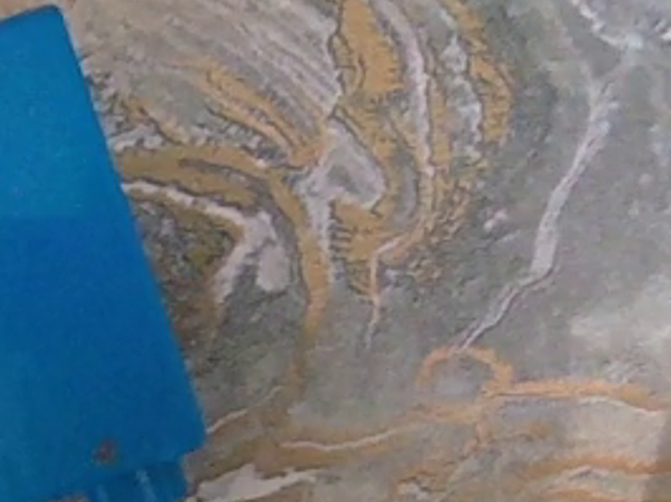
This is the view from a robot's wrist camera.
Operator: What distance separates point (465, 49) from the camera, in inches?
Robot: The camera is 4.0 in from point (465, 49).
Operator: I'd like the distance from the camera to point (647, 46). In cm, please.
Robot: The camera is 10.6 cm from point (647, 46).
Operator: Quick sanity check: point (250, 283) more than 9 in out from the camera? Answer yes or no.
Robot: No.
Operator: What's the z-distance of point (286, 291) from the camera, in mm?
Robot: Around 98 mm.
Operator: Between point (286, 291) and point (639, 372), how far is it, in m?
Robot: ~0.038 m
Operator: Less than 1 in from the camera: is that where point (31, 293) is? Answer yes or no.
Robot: No.
